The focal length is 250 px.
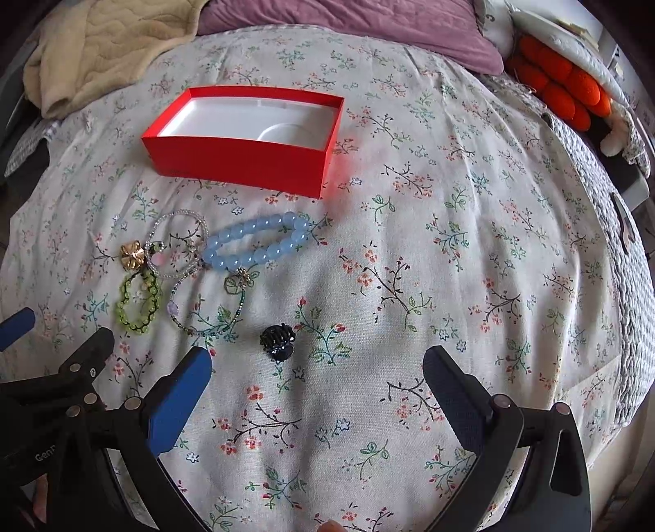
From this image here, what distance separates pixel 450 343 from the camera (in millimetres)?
168

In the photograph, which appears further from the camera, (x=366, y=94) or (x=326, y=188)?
(x=366, y=94)

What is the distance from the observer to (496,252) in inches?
8.01

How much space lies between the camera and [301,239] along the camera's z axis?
19.6 centimetres

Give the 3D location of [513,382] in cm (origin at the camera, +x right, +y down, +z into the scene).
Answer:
(16.3, 8.9, 15.2)

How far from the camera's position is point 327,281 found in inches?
7.31

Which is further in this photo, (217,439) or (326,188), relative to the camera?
(326,188)

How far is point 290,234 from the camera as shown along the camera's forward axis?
201 mm

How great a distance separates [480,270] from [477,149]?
0.19m

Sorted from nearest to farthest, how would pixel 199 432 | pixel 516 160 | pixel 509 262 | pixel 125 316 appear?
pixel 199 432, pixel 125 316, pixel 509 262, pixel 516 160

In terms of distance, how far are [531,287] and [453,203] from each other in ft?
0.40

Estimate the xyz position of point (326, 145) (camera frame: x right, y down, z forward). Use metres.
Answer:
(0.005, -0.101, 0.175)

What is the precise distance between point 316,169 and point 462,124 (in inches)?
10.43

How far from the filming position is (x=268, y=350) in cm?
15.8

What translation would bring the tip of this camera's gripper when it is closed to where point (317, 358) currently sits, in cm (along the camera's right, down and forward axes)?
(-0.3, 1.9, 3.5)

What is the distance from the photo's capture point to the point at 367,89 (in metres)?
0.29

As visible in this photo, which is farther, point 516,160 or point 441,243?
point 516,160

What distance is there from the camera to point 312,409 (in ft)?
0.49

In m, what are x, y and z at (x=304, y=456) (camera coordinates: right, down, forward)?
(-0.011, 0.119, 0.136)

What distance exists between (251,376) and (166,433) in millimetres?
99

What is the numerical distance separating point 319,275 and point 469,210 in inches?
6.78

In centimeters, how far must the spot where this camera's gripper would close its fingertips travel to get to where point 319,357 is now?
4.0

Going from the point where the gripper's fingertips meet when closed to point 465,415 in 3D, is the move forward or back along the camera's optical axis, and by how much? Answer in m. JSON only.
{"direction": "back", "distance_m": 0.064}

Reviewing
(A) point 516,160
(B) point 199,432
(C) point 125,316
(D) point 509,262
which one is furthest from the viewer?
(A) point 516,160

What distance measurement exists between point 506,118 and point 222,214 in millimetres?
465

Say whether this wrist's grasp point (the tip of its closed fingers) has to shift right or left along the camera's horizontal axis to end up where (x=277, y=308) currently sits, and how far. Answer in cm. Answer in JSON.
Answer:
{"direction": "left", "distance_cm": 3.2}

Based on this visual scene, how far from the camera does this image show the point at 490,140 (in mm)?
268
